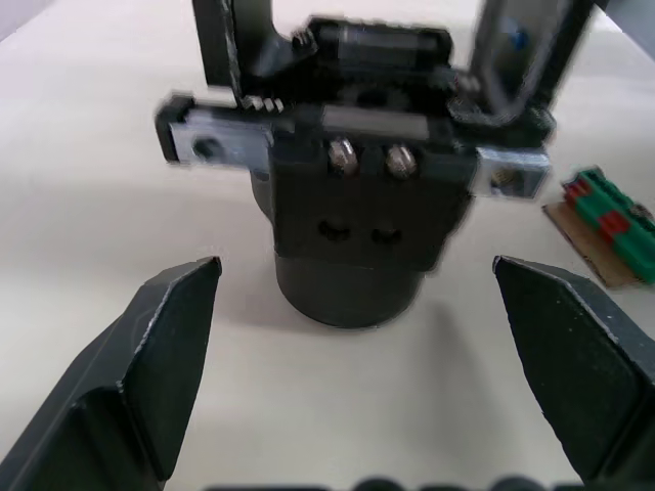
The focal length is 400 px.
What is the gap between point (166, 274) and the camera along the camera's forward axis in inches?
3.23

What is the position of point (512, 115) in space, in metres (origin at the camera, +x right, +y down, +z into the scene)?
(0.033, -0.023, 0.072)

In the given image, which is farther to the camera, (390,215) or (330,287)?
(330,287)

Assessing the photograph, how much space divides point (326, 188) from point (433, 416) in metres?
0.067

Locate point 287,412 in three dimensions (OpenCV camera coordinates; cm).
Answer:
(-1.0, 4.2, 10.0)

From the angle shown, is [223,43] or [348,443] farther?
[348,443]

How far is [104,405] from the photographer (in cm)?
5.6

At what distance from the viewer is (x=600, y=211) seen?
143 millimetres

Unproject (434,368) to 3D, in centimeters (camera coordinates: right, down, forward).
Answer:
(3.0, 3.4, 11.0)

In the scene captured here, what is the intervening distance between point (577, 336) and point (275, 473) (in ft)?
0.230

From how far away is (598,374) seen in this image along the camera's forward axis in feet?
0.210

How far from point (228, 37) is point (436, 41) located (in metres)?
0.050

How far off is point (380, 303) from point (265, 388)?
3.7cm

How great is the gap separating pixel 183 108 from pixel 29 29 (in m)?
0.251

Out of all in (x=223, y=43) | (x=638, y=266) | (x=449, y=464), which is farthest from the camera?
(x=638, y=266)

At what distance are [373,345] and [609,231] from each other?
0.310 feet

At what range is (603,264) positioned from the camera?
0.444 feet

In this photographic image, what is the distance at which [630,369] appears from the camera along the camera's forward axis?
5.8 centimetres

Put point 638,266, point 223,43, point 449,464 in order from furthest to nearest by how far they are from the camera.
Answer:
point 638,266, point 449,464, point 223,43

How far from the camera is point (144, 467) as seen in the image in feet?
0.214

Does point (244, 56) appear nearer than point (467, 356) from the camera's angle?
Yes

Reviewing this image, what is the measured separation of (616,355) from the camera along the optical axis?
0.060 m

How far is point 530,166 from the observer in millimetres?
71
